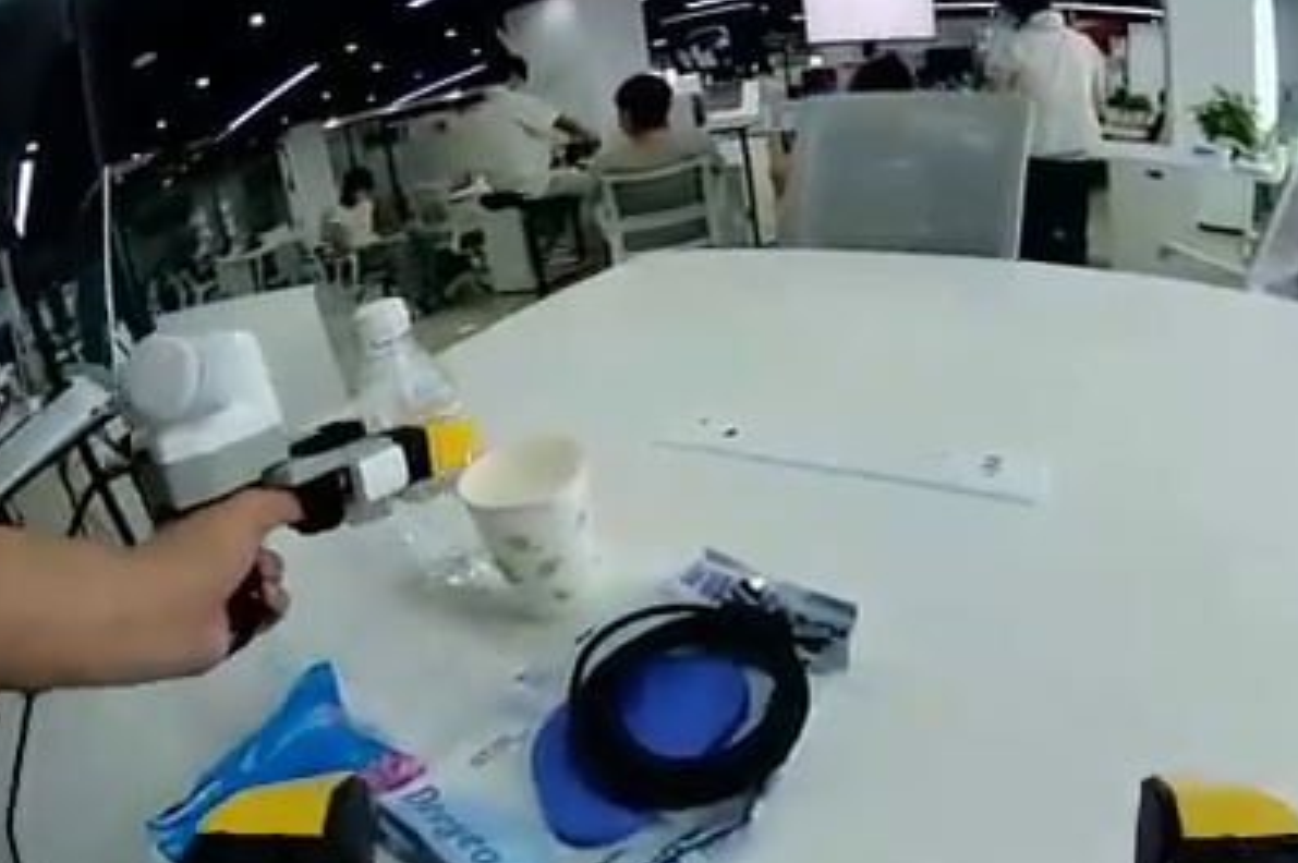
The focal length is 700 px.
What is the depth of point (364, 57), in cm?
470.9
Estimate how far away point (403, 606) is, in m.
0.40
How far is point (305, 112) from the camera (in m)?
4.62
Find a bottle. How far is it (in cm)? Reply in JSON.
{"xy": [400, 387], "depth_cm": 34.2}
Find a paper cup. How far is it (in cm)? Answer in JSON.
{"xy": [554, 541], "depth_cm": 34.6}
